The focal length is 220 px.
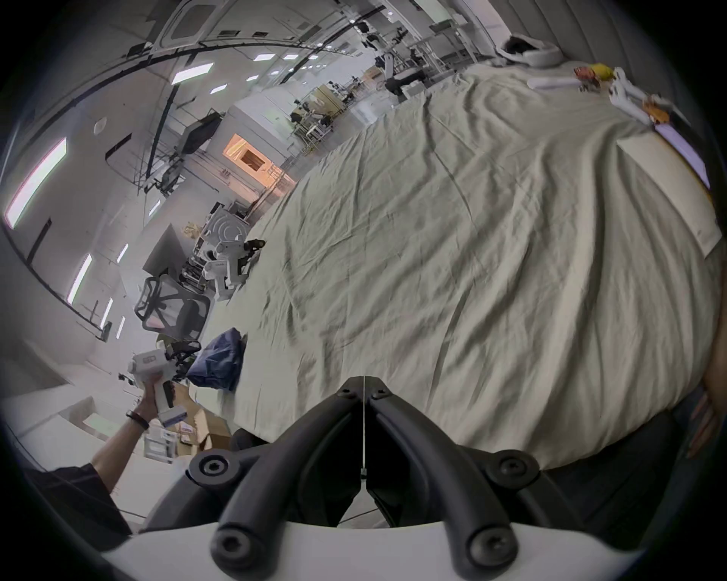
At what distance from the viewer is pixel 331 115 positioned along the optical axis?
5112 mm

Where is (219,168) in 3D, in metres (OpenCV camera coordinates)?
(-4.926, -4.212, 5.507)

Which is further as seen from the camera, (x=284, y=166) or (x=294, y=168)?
(x=284, y=166)

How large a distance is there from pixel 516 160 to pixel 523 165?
1.9cm

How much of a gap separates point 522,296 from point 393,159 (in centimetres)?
42.2

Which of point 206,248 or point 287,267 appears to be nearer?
point 287,267

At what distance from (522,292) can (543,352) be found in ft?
0.197

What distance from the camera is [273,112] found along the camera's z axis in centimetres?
480.7

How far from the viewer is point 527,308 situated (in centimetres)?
15.7

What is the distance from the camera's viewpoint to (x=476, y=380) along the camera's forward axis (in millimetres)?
160

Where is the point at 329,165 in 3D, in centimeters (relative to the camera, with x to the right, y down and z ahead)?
(-13.6, -50.4, 76.4)

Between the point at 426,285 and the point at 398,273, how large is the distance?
0.048 m

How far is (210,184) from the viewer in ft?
18.082

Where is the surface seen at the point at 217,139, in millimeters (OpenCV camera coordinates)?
(-4810, -5022, 4860)

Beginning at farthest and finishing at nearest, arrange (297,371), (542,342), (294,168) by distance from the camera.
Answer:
(294,168) → (297,371) → (542,342)

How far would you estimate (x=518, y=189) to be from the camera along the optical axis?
0.674 feet

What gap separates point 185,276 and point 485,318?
766.5 centimetres

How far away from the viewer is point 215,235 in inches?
87.72

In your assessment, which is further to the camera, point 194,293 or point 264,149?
point 264,149

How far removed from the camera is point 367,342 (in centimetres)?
25.6

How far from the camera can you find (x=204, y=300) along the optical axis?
4.970 ft

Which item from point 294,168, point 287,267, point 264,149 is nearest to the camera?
point 287,267

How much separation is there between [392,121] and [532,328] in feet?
2.524
